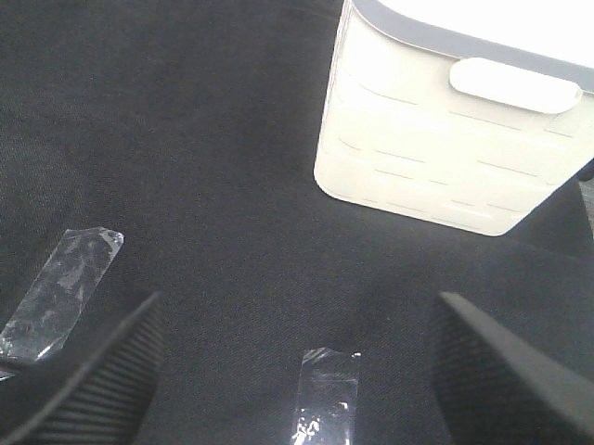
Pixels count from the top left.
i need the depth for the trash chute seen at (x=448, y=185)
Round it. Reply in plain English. I can't tell, because I don't see any trash chute.
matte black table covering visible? Yep
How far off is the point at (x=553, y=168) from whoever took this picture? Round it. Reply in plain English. Along the camera's viewing axis, the point at (x=553, y=168) is 0.38 m out.
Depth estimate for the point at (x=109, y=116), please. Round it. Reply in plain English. The scene depth at the point at (x=109, y=116) is 0.47 m.
